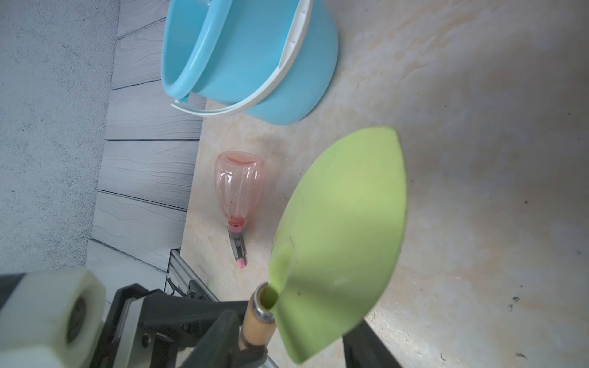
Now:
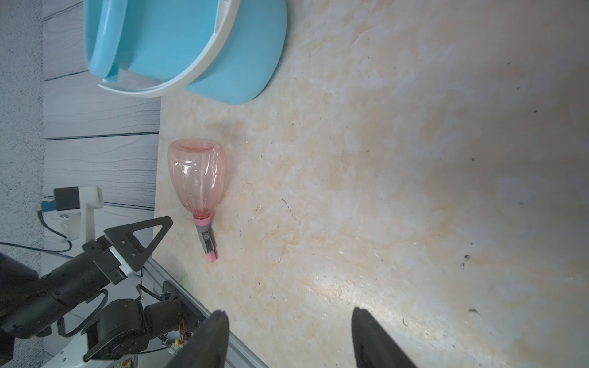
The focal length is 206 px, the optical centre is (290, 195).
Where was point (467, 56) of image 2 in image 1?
[523, 103]
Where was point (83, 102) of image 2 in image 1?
[139, 109]
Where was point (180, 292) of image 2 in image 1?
[205, 293]
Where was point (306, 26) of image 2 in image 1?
[356, 60]
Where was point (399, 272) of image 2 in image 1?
[439, 304]
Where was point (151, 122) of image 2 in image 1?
[193, 131]
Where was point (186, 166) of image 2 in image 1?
[230, 176]
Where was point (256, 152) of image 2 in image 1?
[295, 169]
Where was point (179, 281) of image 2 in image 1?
[205, 283]
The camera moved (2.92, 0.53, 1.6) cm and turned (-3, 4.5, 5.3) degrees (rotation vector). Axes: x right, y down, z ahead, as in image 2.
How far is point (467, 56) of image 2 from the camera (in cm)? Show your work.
Same point in image 1: (523, 103)
Lens distortion: small, but non-square pixels can throw off triangulation
Depth by eye ≈ 15.5 cm
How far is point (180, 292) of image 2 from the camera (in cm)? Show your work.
Same point in image 1: (205, 293)
Lens distortion: small, but non-square pixels can throw off triangulation
Depth by eye ≈ 45.8 cm
